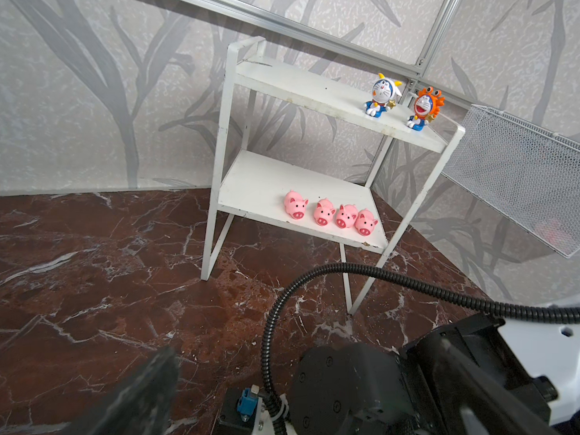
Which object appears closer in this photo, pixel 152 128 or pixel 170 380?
pixel 170 380

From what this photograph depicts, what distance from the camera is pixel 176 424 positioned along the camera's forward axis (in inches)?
13.00

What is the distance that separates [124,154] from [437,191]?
89.4cm

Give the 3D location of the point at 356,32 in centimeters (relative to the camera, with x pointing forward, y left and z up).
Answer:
(68.3, -17.9, 46.4)

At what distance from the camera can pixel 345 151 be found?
92.9cm

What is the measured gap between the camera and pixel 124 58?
515mm

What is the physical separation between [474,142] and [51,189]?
3.370ft

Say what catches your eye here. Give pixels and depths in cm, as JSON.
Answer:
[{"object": "white two-tier shelf", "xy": [257, 180], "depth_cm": 47.5}, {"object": "white-gold-hooded figurine", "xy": [380, 96], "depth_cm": 31.7}, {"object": "orange-hooded figurine", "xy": [425, 107], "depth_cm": 32.5}]

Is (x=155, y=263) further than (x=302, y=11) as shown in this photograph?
No

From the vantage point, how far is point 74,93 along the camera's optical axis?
51.3cm

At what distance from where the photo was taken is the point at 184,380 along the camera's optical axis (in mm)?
366

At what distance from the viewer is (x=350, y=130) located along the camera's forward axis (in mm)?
882

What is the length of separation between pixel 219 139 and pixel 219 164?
0.032 m

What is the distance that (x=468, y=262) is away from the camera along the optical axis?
776mm

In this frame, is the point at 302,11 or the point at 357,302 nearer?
the point at 357,302

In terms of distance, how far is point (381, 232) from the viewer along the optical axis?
45.5cm

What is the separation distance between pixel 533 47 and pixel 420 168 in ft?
1.295

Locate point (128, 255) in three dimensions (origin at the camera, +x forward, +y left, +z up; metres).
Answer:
(0.493, 0.287, -0.062)
